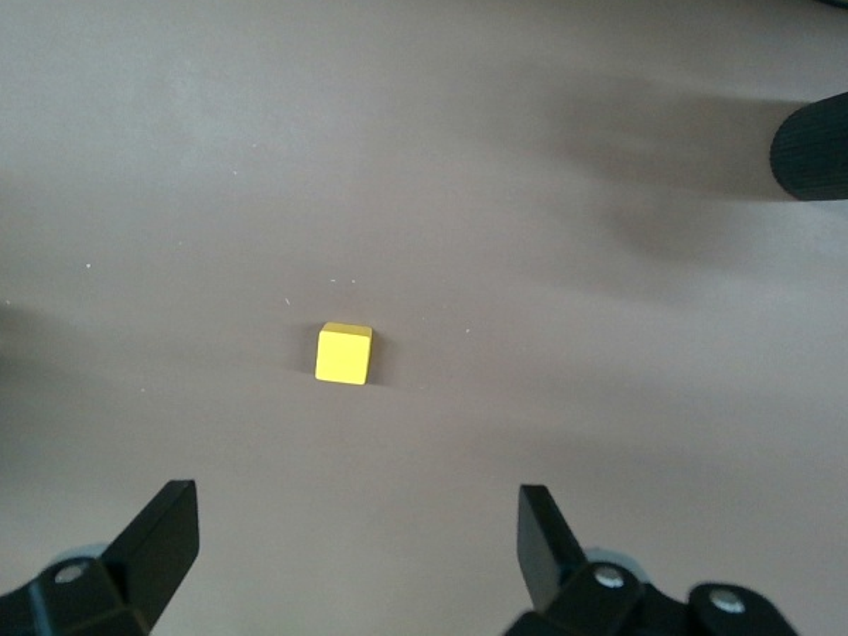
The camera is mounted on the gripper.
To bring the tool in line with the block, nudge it left.
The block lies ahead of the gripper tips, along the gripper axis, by 37.5 cm.
